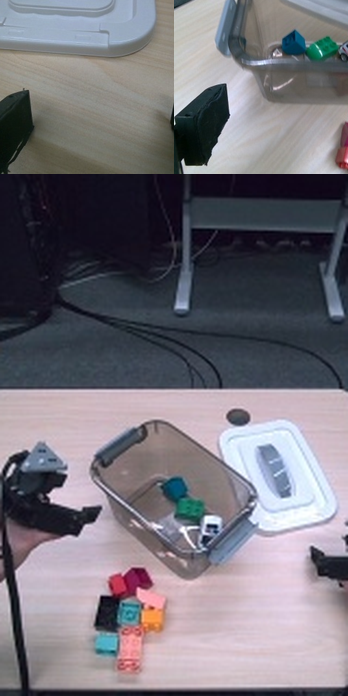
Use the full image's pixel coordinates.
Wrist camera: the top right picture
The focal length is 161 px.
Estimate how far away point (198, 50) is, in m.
0.312
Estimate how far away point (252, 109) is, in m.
0.255
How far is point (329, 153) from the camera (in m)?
0.224
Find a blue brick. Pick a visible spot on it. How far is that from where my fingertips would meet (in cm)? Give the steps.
Where the fingertips would meet: pixel (289, 95), depth ≈ 11.4 cm
Blue brick: pixel (294, 42), depth ≈ 27.7 cm
Ahead = object depth - fingertip depth = 27.7 - 11.4 = 16.3 cm
Right of the fingertips ≈ 2.3 cm
Down from the fingertips ≈ -8.1 cm
Distance = √(ahead² + right² + down²) = √(16.3² + 2.3² + (-8.1)²) = 18.3 cm
